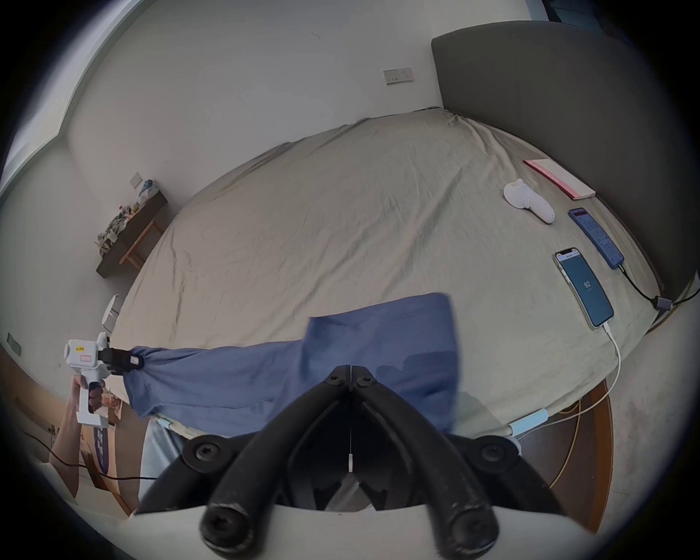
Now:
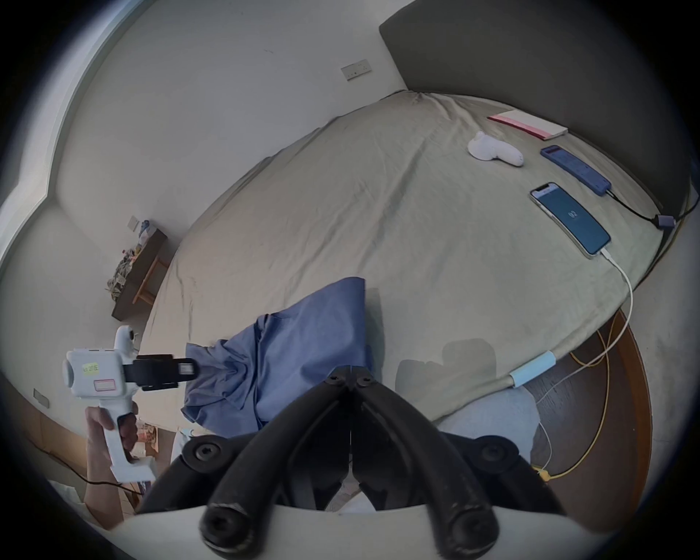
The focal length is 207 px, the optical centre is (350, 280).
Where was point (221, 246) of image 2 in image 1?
[225, 227]
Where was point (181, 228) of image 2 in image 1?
[183, 195]
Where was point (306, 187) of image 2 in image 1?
[329, 187]
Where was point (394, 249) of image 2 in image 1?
[422, 283]
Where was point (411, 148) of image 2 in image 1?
[445, 175]
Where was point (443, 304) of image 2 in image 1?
[463, 351]
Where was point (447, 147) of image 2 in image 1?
[482, 184]
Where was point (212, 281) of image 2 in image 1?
[210, 264]
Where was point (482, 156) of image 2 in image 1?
[515, 203]
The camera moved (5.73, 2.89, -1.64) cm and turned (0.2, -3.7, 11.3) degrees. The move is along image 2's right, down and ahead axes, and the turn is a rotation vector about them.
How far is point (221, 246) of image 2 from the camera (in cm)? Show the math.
Match in image 1: (225, 227)
Lens distortion: too large to triangulate
Depth ≈ 66.2 cm
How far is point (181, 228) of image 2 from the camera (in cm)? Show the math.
Match in image 1: (183, 195)
Lens distortion: too large to triangulate
Depth ≈ 141.8 cm
